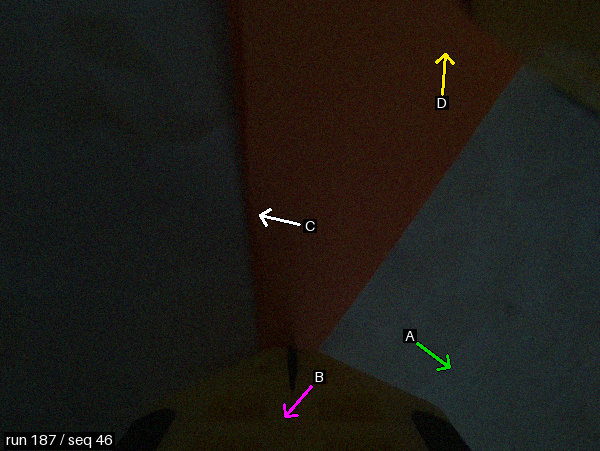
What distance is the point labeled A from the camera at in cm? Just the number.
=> 13.0
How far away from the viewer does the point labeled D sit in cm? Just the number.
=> 8.6
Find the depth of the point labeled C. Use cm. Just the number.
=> 7.8
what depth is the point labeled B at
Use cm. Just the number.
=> 6.2
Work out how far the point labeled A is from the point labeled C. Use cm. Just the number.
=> 9.4
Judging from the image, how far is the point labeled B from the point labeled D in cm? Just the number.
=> 8.1
